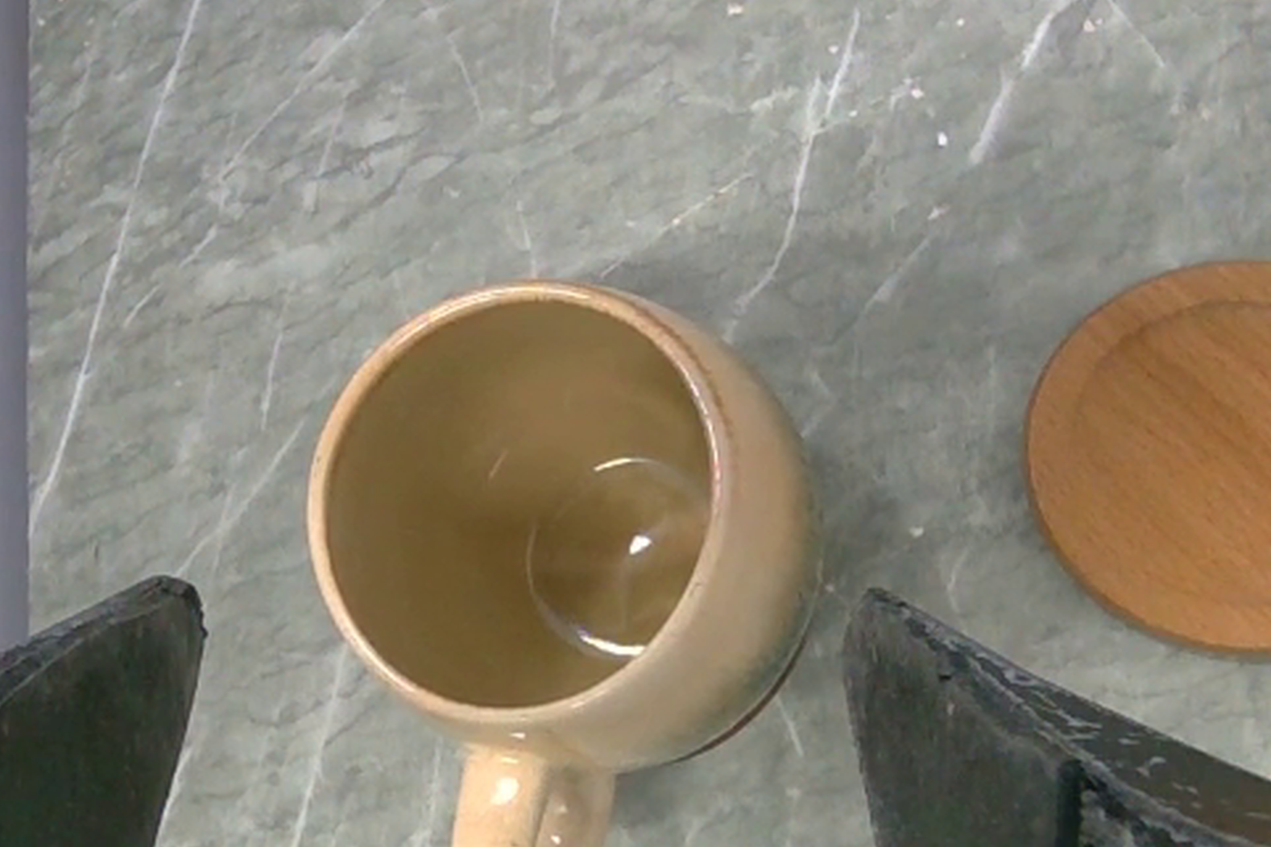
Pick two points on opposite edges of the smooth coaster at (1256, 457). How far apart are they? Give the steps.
Physical span ≈ 8.9 cm
Edges: (1256, 262), (1256, 653)
Apparent span = 653 - 262 = 391 px
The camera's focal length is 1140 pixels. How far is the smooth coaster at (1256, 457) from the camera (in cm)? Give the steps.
Distance = focal length · physical span / apparent span = 1140 · 8.9 / 391 = 25.9 cm
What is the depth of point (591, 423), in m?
0.271
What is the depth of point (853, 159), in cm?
30.6
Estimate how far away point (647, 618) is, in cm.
28.9
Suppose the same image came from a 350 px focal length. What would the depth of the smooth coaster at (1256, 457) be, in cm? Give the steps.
Distance = focal length · physical span / apparent span = 350 · 8.9 / 391 = 8.0 cm
